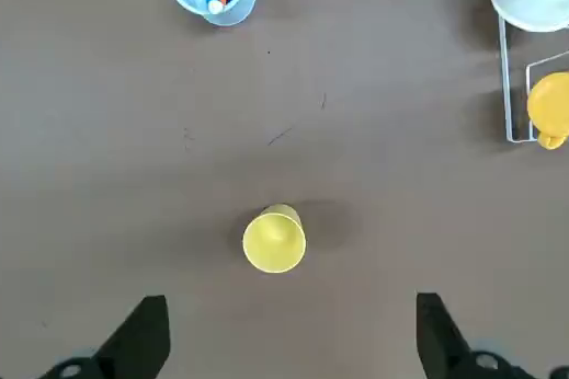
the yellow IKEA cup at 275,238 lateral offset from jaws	5 cm to the left.
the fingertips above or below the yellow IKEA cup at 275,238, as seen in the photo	Below.
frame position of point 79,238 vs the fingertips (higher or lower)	Higher.
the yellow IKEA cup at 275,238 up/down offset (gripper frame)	12 cm down.
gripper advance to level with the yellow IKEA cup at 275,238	41 cm.
